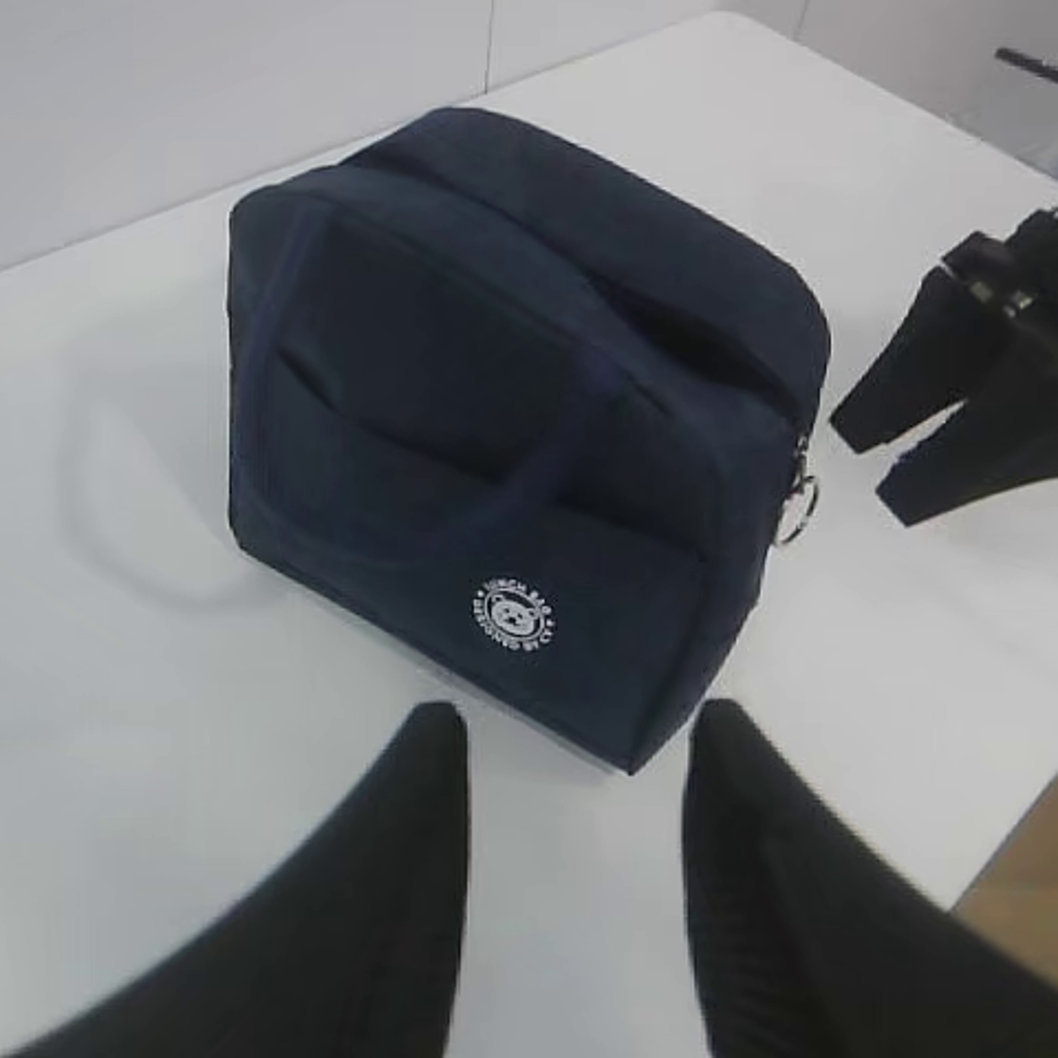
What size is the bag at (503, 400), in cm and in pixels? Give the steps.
Actual size ≈ 20.2 cm
Endpoints: (231, 241), (766, 553)
Size in pixels = √((766 - 231)² + (553 - 241)²) = 619 px
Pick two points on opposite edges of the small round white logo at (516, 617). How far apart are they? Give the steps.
Actual size ≈ 3.1 cm
Endpoints: (483, 585), (543, 644)
Size in pixels = √((543 - 483)² + (644 - 585)²) = 84 px
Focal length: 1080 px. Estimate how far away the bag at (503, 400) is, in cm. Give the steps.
Depth = focal length × actual size / size in pixels = 1080 × 20.2 / 619 = 35.2 cm
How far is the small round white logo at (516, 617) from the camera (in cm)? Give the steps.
Depth = focal length × actual size / size in pixels = 1080 × 3.1 / 84 = 39.9 cm
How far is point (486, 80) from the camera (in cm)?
76.3
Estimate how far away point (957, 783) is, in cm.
46.3
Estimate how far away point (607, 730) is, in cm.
41.1
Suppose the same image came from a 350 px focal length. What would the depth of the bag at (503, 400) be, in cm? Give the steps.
Depth = focal length × actual size / size in pixels = 350 × 20.2 / 619 = 11.4 cm
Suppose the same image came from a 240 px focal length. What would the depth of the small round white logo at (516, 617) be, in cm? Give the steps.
Depth = focal length × actual size / size in pixels = 240 × 3.1 / 84 = 8.9 cm
